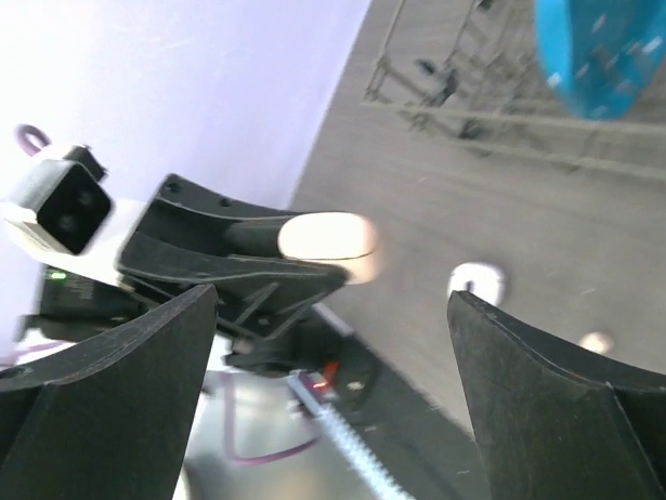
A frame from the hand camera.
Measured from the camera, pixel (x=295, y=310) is 24.9 centimetres away.
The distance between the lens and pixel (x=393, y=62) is 61.2 centimetres.
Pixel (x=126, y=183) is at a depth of 65.7 centimetres.
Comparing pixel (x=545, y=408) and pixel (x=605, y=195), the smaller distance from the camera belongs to pixel (x=545, y=408).
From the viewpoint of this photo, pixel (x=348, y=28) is 75.3 centimetres away.
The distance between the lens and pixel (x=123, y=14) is 57.6 centimetres.
